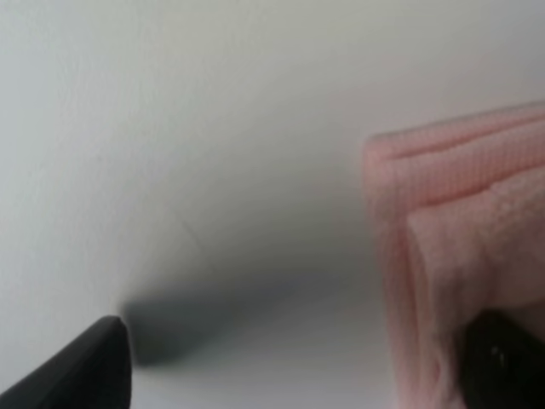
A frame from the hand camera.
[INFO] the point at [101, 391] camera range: 9.4 centimetres.
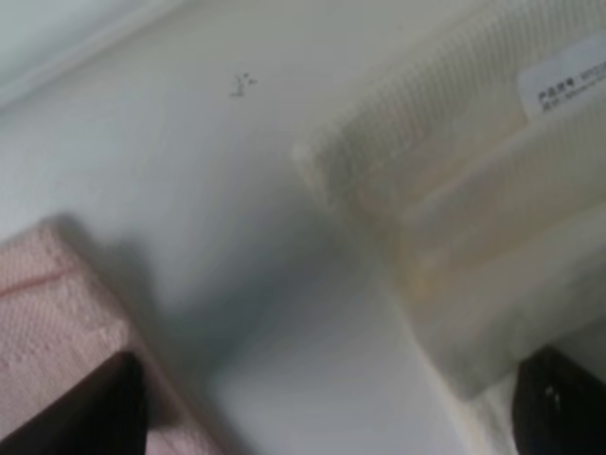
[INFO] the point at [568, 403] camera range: 9.1 centimetres.
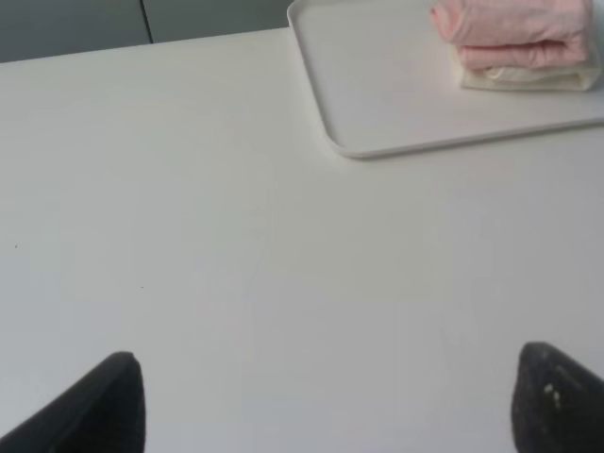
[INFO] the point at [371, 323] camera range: 43.1 centimetres.
